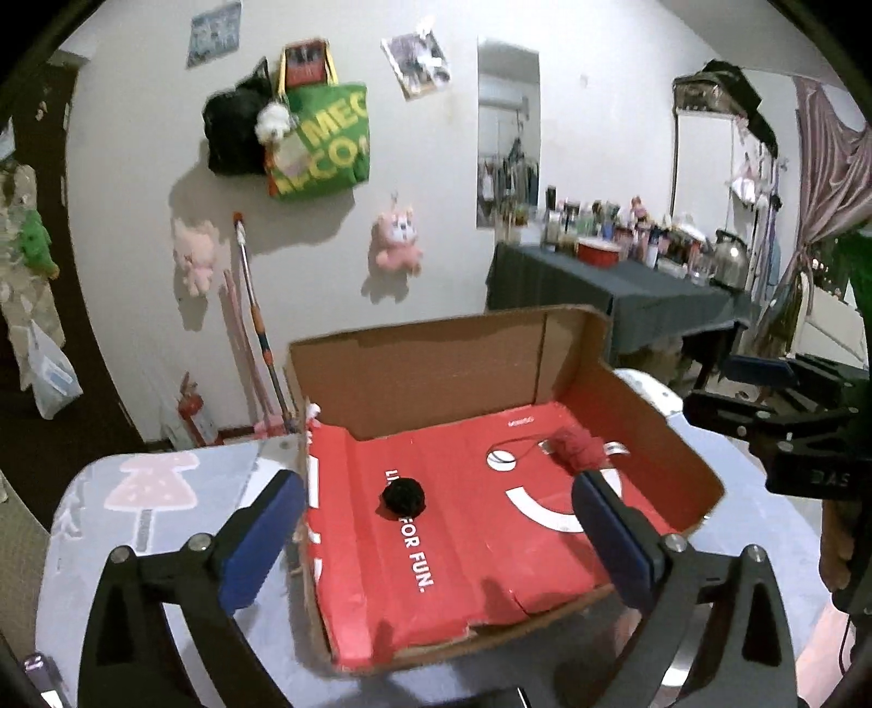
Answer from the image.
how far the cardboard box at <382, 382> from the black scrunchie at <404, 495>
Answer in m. Just about 0.126 metres.
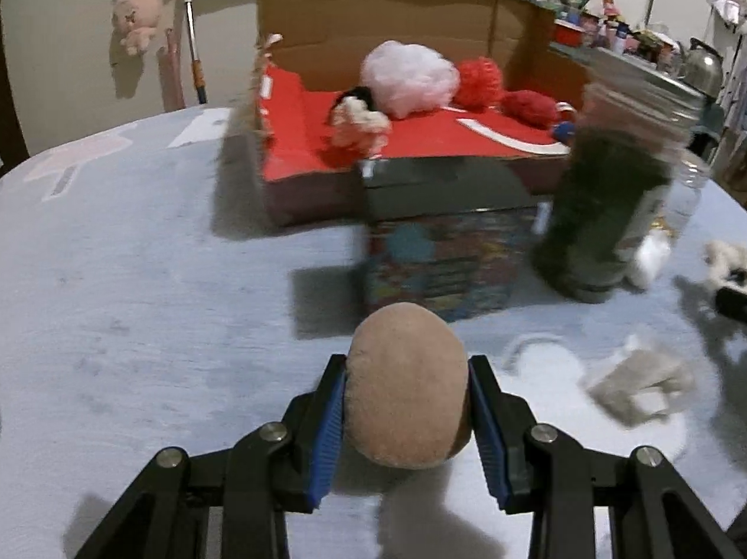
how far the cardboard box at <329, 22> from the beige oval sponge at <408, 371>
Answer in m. Just about 0.387 metres.
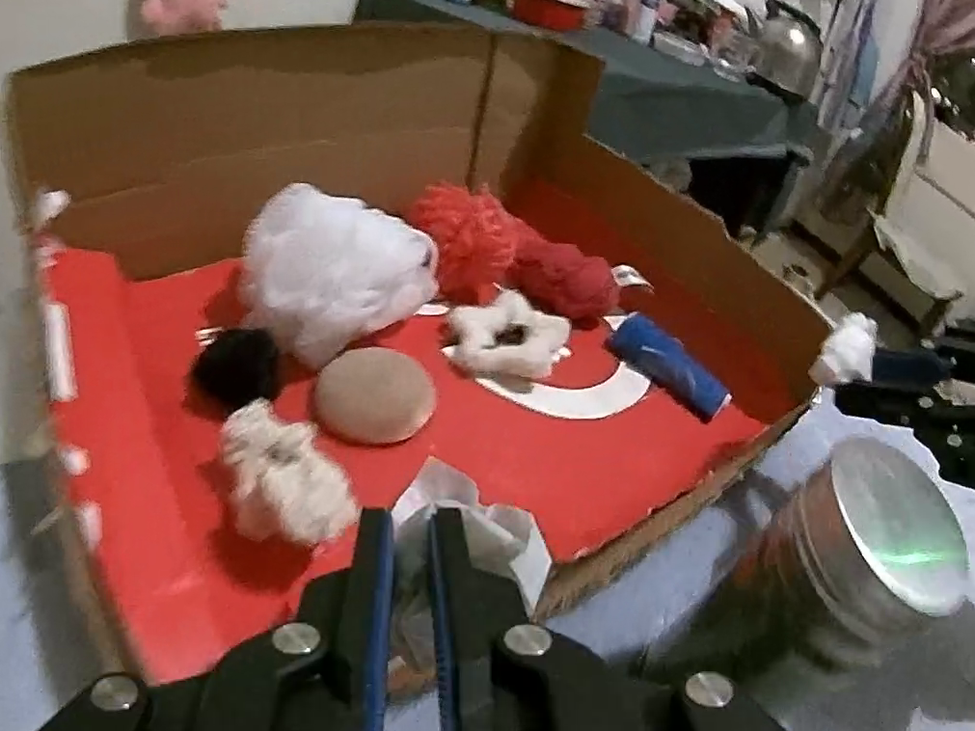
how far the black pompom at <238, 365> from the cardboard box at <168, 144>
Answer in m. Just about 0.130 metres.
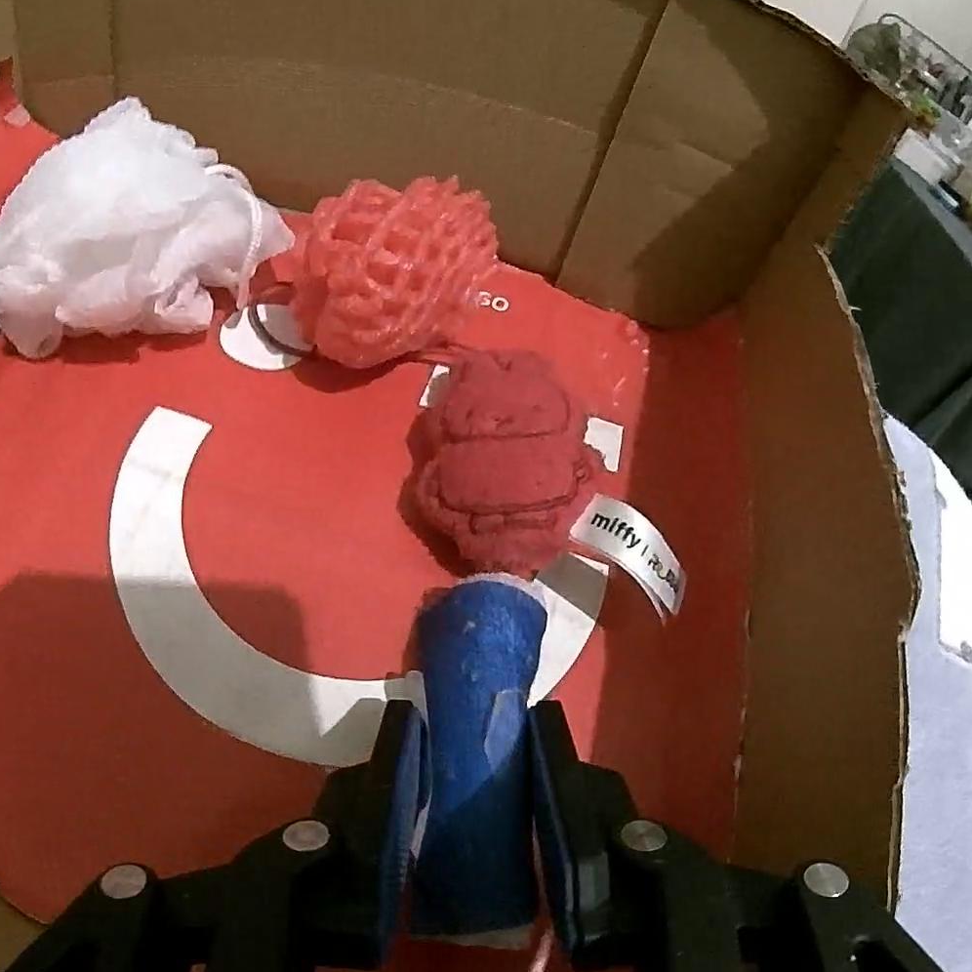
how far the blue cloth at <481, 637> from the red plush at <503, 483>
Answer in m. Just about 0.036 metres.
